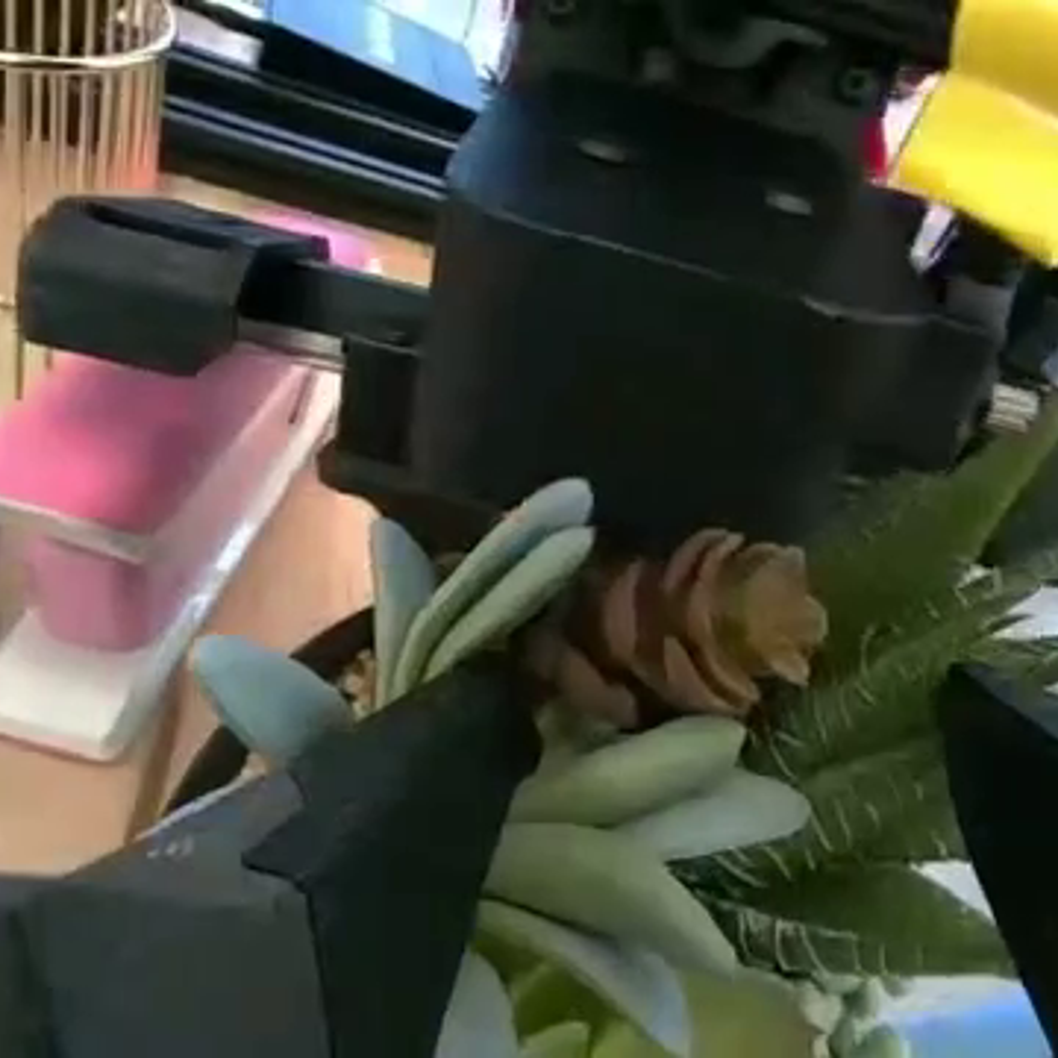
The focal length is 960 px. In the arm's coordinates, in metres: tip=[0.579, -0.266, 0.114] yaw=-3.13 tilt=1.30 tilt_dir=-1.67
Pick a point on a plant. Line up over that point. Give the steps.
Plant: pixel (648, 733)
Spot straight below the gripper: (713, 704)
Error right in the image ≈ -0.007 m
Error up in the image ≈ -0.005 m
Image right, in the arm's axes = (cos(yaw), sin(yaw)) = (cos(-3.13), sin(-3.13)) = (-1.000, -0.012)
Image up, in the arm's axes = (-sin(yaw), cos(yaw)) = (0.012, -1.000)
Move = error right · image right + error up · image up = -0.007 · (-1.000, -0.012) + (-0.005) · (0.012, -1.000) = (0.007, 0.005) m
New position = tip + move = (0.579, -0.266) + (0.007, 0.005) = (0.586, -0.261) m
Distance to move = √(0.007² + 0.005²) = 0.009 m
Lined up already (within 0.02 m)? 0.009 < 0.02, so yes
